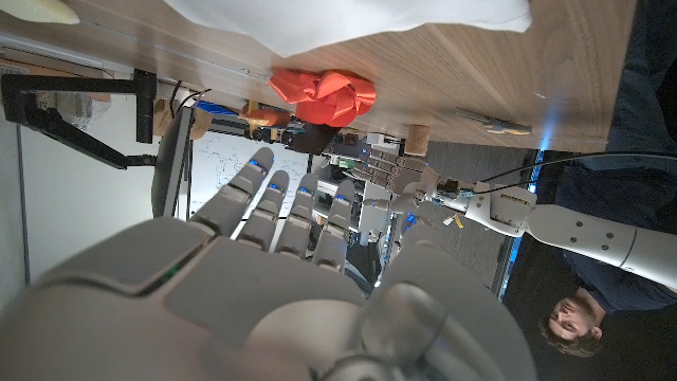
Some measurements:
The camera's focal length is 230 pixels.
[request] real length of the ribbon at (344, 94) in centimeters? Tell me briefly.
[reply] Somewhere around 16 cm.
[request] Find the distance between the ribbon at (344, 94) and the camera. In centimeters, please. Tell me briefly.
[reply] Somewhere near 39 cm.
